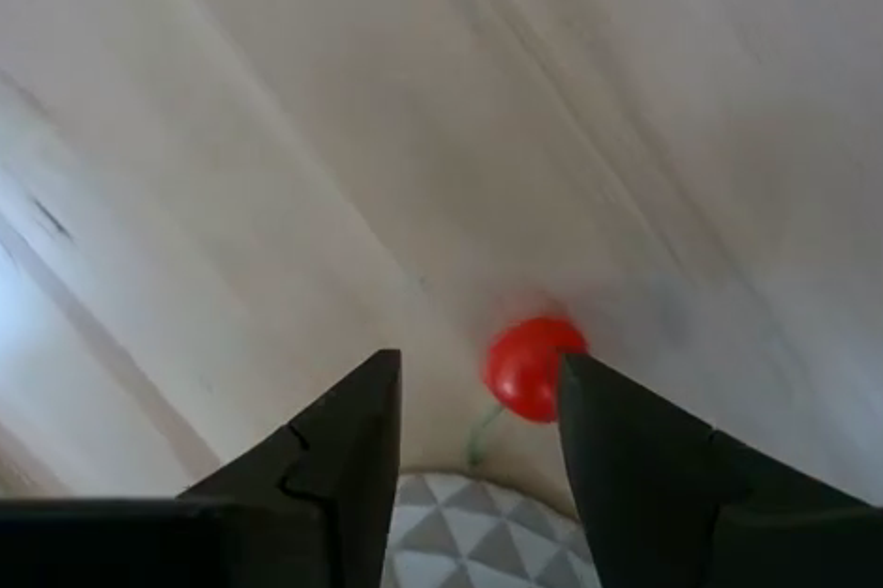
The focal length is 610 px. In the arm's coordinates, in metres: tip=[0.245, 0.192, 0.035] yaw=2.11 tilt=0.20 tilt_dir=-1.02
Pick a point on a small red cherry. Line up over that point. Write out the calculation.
Small red cherry: at (534, 365)
Spot straight below the gripper: (511, 298)
Error right in the image: about 0.006 m
Error up in the image: about -0.011 m
Image right, in the arm's axes = (cos(yaw), sin(yaw)) = (cos(2.11), sin(2.11)) = (-0.513, 0.858)
Image up, in the arm's axes = (-sin(yaw), cos(yaw)) = (-0.858, -0.513)
Move = error right * image right + error up * image up = 0.006 * (-0.513, 0.858) + (-0.011) * (-0.858, -0.513) = (0.006, 0.011) m
Target = tip + move = (0.245, 0.192) + (0.006, 0.011) = (0.251, 0.203) m
Length of the move = sqrt(0.006^2 + 0.011^2) = 0.013 m
Lined up to begin with (within 0.02 m)? 0.013 < 0.02, so yes
